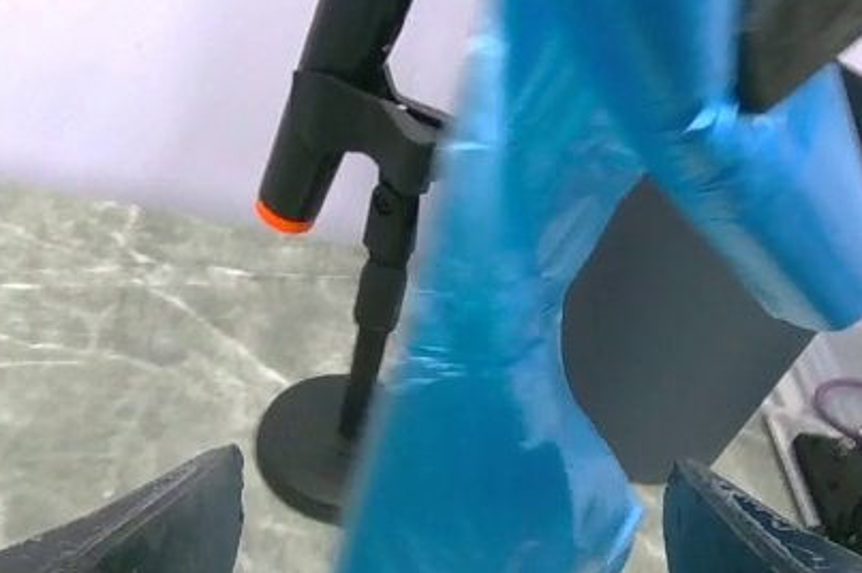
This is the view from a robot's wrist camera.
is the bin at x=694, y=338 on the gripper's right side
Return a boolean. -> true
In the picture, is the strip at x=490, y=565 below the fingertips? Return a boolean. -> true
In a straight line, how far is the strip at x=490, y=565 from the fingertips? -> 4.2 cm
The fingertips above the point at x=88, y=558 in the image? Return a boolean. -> true
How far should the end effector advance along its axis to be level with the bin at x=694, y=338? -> 22.8 cm
